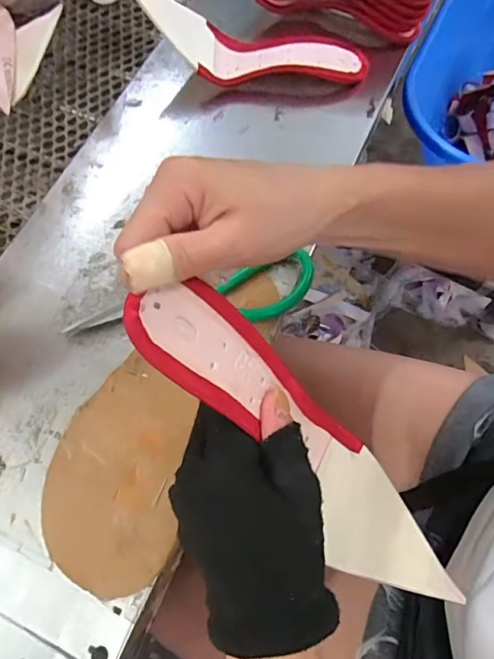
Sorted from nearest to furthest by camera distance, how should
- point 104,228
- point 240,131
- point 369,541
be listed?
point 369,541, point 104,228, point 240,131

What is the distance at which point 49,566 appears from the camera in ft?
0.979

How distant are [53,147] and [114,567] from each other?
0.388 meters

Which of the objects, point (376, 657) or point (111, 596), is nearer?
point (111, 596)

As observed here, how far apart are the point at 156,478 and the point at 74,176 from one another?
27.7cm

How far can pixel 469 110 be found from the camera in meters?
0.722

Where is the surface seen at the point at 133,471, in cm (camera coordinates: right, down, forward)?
(-8.0, 9.9, 31.7)

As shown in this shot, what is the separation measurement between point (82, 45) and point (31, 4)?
6.1cm

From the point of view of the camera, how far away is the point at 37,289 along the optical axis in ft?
1.229

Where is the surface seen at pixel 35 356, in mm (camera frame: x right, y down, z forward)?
(-162, 22, 352)

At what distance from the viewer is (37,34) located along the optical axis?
45.9cm

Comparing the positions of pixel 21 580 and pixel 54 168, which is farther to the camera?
pixel 54 168

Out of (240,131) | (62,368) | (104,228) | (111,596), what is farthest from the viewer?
(240,131)

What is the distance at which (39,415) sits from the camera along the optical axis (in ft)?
1.104

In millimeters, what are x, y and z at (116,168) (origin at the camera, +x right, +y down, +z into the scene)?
(-118, -142, 421)

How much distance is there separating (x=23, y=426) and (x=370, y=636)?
1.081ft

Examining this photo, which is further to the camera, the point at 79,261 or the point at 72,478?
the point at 79,261

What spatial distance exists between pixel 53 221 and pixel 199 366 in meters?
0.259

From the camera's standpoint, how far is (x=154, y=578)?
29.4cm

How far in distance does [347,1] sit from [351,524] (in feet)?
1.561

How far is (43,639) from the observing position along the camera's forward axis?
0.283m

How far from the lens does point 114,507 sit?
312mm

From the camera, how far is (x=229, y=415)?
21.9 centimetres
